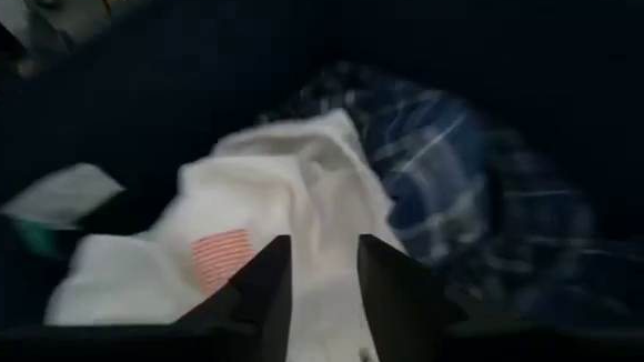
What distance is the cloth at <284, 181> from the robot's fingertips?
A. 5.3 centimetres
B. 8.8 centimetres
A
